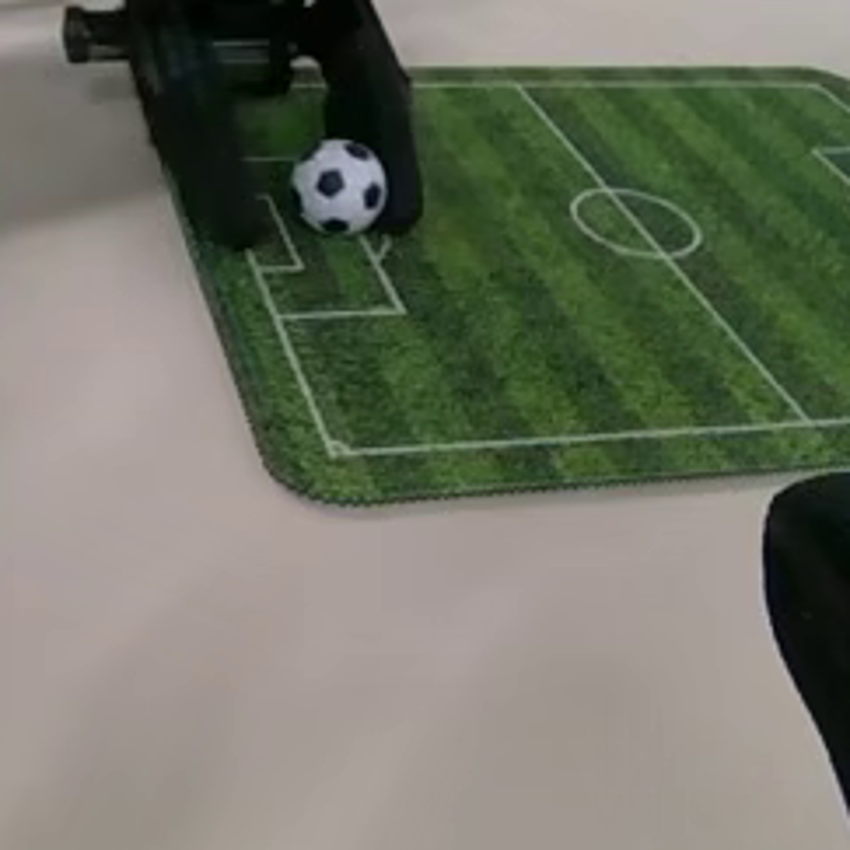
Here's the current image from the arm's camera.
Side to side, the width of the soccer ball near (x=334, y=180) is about 0.023 meters.
